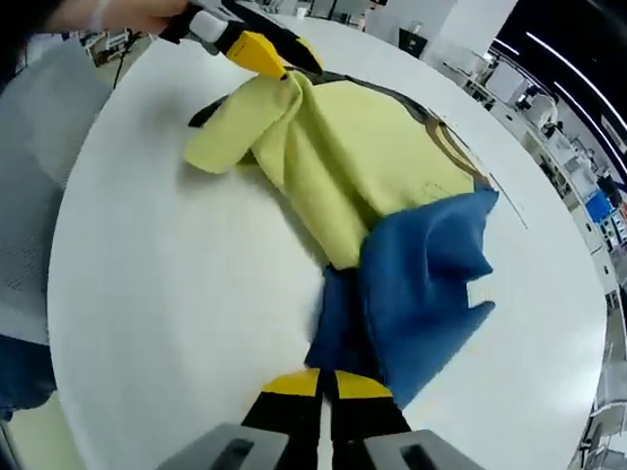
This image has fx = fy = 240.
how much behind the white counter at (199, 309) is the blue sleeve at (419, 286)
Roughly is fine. Approximately 27 mm
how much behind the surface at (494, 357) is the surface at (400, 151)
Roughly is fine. Approximately 105 mm
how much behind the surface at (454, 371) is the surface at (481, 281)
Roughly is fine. Approximately 51 mm
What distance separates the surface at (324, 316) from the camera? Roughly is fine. Approximately 130 mm
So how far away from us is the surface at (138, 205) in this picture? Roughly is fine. Approximately 146 mm
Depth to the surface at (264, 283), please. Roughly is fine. Approximately 136 mm
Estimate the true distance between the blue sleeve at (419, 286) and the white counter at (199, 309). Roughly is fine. Approximately 138 mm
